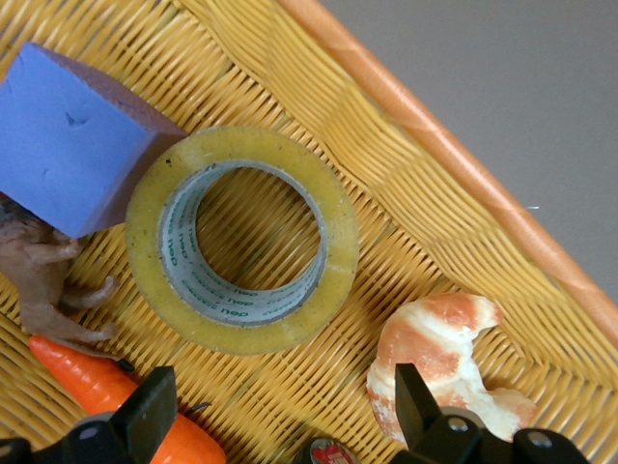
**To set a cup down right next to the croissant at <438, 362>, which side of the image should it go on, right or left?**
Right

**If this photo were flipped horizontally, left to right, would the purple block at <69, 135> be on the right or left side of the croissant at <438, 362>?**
Right

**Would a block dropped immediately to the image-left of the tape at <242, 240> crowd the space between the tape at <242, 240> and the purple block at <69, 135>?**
Yes

